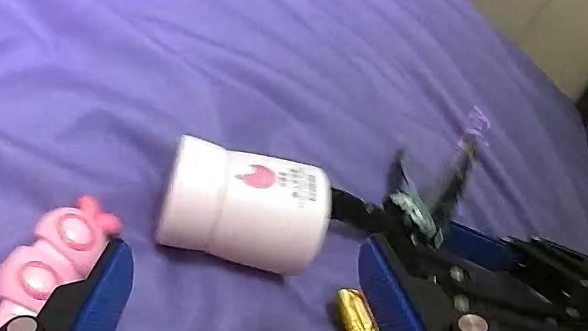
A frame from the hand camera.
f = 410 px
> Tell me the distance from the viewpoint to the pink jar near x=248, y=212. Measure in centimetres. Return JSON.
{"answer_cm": 16.4}
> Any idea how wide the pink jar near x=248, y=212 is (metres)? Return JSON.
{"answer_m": 0.048}
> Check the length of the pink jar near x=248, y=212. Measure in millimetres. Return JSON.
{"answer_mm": 68}
